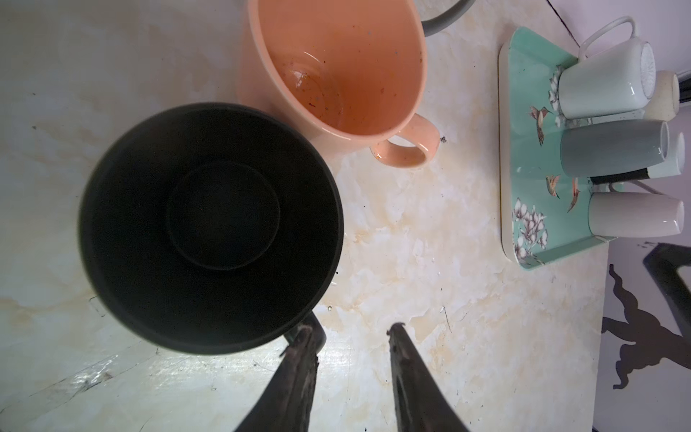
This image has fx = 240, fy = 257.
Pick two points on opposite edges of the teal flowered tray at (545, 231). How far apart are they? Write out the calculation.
Real size ~ 32.8 cm
Edges: (518, 29), (560, 258)
Size in the image = sqrt((560 - 518)**2 + (258 - 29)**2) = 233 px
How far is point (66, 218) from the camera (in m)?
0.130
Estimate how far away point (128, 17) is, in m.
0.141
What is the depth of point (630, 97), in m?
0.337
